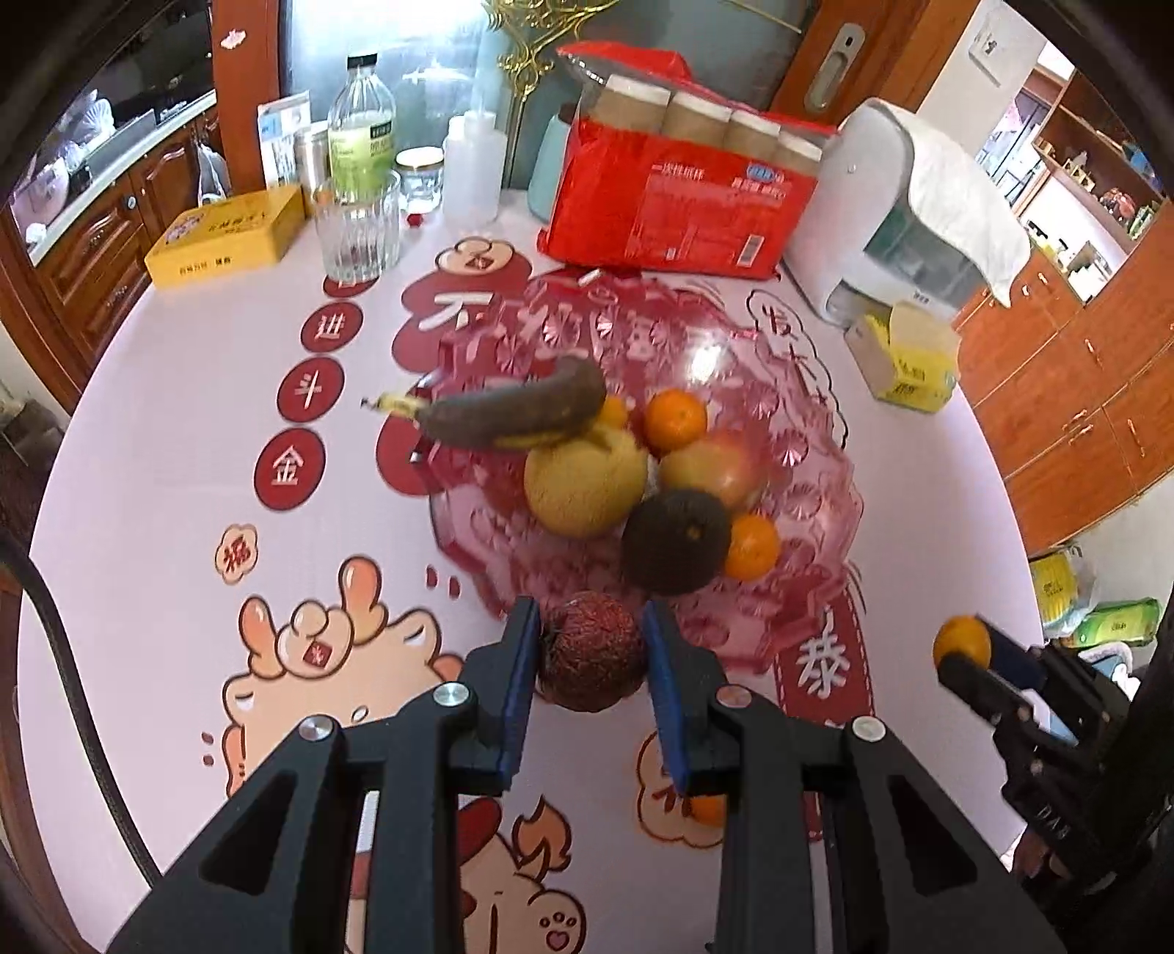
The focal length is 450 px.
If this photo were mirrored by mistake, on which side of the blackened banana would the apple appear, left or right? left
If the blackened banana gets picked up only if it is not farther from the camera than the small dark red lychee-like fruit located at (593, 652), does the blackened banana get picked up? no
